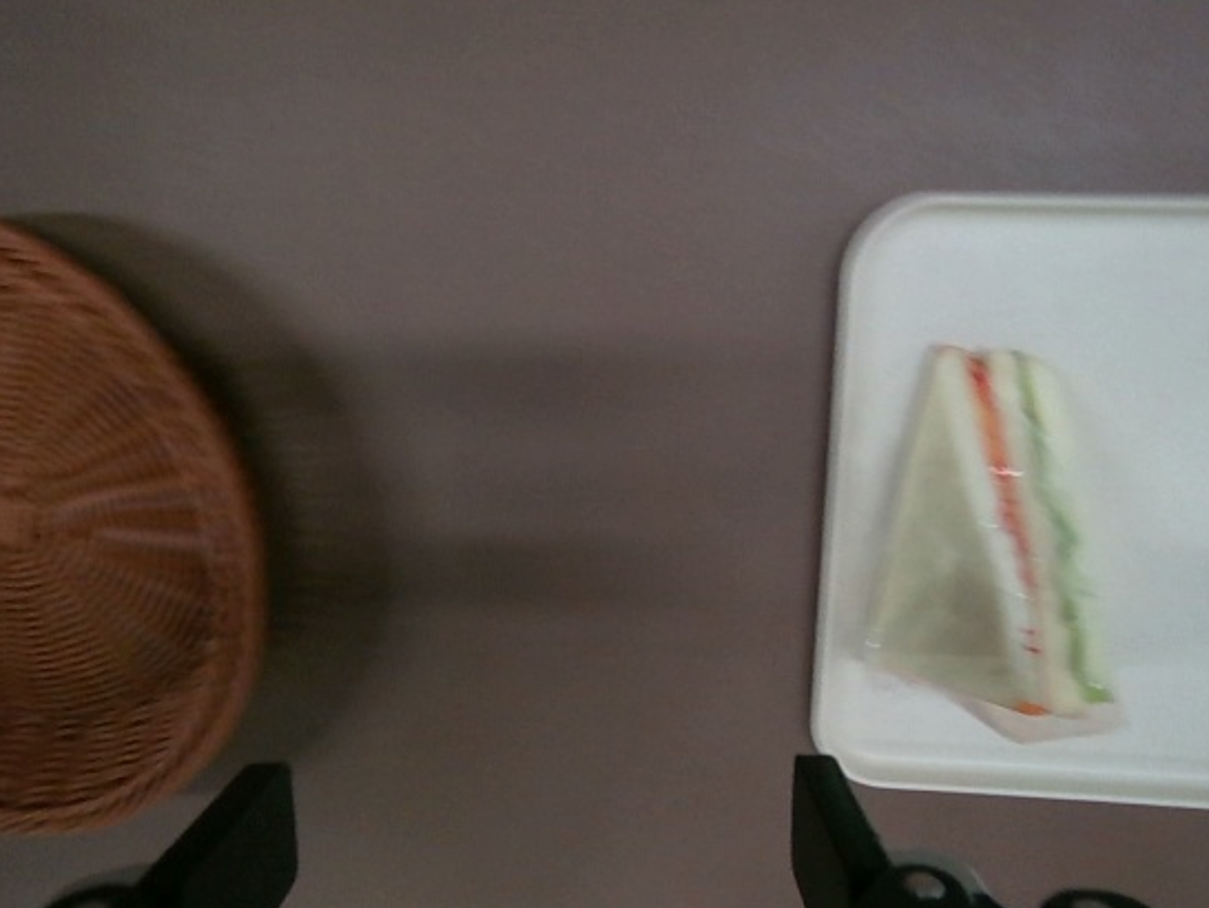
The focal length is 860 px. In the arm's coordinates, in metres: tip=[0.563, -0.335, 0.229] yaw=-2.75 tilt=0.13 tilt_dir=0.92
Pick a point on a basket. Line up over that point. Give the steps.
Basket: pixel (78, 539)
Where the gripper would land: (684, 483)
Gap right in the picture ~ -0.288 m
Gap up in the picture ~ -0.027 m
Picture right, in the arm's axes = (cos(yaw), sin(yaw)) = (cos(-2.75), sin(-2.75)) = (-0.924, -0.382)
Picture up, in the arm's axes = (-sin(yaw), cos(yaw)) = (0.382, -0.924)
Move = gap right * picture right + gap up * picture up = -0.288 * (-0.924, -0.382) + (-0.027) * (0.382, -0.924) = (0.256, 0.135) m
Goal = tip + move = (0.563, -0.335) + (0.256, 0.135) = (0.819, -0.200) m
Length of the move = sqrt(0.256**2 + 0.135**2) = 0.289 m
Lined up to begin with (within 0.02 m)? 0.289 >= 0.02, so no
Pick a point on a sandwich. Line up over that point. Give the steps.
Sandwich: pixel (1001, 539)
Where the gripper would land: (684, 483)
Gap right in the picture ~ 0.140 m
Gap up in the picture ~ -0.023 m
Picture right, in the arm's axes = (cos(yaw), sin(yaw)) = (cos(-2.75), sin(-2.75)) = (-0.924, -0.382)
Picture up, in the arm's axes = (-sin(yaw), cos(yaw)) = (0.382, -0.924)
Move = gap right * picture right + gap up * picture up = 0.140 * (-0.924, -0.382) + (-0.023) * (0.382, -0.924) = (-0.138, -0.032) m
Goal = tip + move = (0.563, -0.335) + (-0.138, -0.032) = (0.425, -0.367) m
Length of the move = sqrt((-0.138)**2 + (-0.032)**2) = 0.142 m
Lined up to begin with (within 0.02 m)? 0.142 >= 0.02, so no
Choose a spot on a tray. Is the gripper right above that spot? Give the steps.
Tray: pixel (1207, 339)
Where the gripper would land: (684, 483)
Gap right in the picture ~ 0.213 m
Gap up in the picture ~ 0.063 m
Picture right, in the arm's axes = (cos(yaw), sin(yaw)) = (cos(-2.75), sin(-2.75)) = (-0.924, -0.382)
Picture up, in the arm's axes = (-sin(yaw), cos(yaw)) = (0.382, -0.924)
Move = gap right * picture right + gap up * picture up = 0.213 * (-0.924, -0.382) + 0.063 * (0.382, -0.924) = (-0.173, -0.140) m
Goal = tip + move = (0.563, -0.335) + (-0.173, -0.140) = (0.390, -0.475) m
Length of the move = sqrt((-0.173)**2 + (-0.140)**2) = 0.223 m
Lined up (within 0.02 m)? 0.223 >= 0.02, so no
